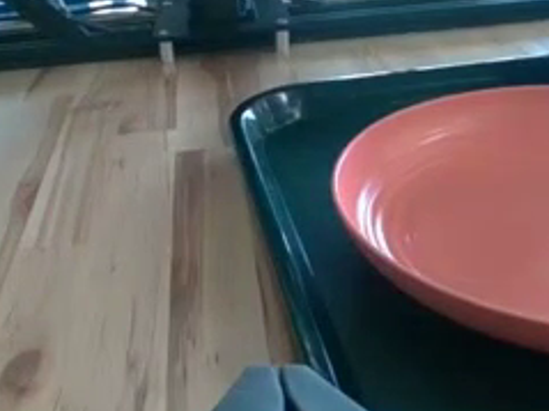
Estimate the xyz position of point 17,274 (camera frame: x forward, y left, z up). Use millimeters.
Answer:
(387, 138, -37)

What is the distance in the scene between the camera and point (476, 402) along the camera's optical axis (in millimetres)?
290

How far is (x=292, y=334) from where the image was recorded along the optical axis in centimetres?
33.1

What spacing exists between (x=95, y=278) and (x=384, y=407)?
0.168m

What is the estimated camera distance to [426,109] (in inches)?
18.33

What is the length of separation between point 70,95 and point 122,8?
0.185 meters

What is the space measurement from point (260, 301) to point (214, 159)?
6.63 inches

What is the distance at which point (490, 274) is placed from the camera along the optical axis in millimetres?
360

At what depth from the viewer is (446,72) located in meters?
0.564

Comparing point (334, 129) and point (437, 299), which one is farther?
point (334, 129)

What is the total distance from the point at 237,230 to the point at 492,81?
0.832ft

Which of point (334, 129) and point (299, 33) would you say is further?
point (299, 33)

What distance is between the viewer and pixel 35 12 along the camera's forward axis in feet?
2.274

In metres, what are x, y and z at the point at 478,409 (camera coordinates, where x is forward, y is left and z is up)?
(0.287, -0.078, -0.079)

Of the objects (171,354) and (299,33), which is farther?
(299,33)

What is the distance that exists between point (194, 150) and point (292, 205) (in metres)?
0.109

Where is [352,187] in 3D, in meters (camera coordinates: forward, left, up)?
(0.392, -0.039, 0.009)

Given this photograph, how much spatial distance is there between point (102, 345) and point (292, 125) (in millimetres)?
254

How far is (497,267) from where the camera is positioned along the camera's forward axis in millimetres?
364

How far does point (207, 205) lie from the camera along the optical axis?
44.5cm

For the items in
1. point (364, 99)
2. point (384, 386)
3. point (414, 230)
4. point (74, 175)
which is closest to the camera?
point (384, 386)

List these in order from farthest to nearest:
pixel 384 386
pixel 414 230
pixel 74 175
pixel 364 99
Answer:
pixel 364 99, pixel 74 175, pixel 414 230, pixel 384 386

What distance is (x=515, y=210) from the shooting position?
0.412 metres
